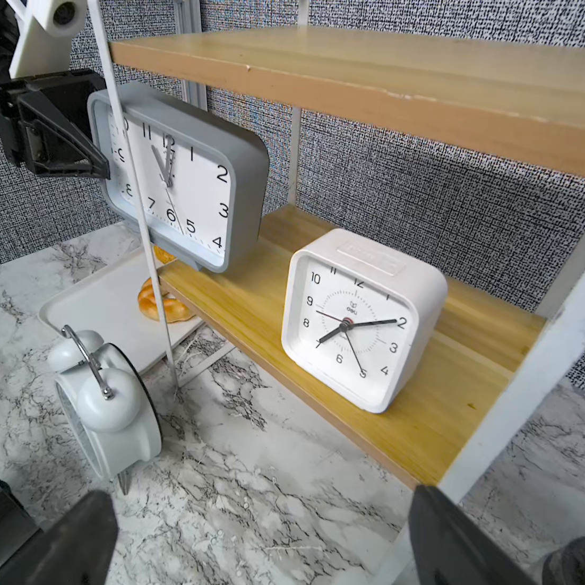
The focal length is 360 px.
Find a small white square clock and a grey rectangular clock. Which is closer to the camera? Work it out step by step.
Small white square clock: at (366, 297), depth ≈ 21.2 cm
Grey rectangular clock: at (199, 157), depth ≈ 25.5 cm
Compare the depths: 21.2 < 25.5
Closer: small white square clock
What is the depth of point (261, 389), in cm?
45.6
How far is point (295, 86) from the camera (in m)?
0.15
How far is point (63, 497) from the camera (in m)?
0.36
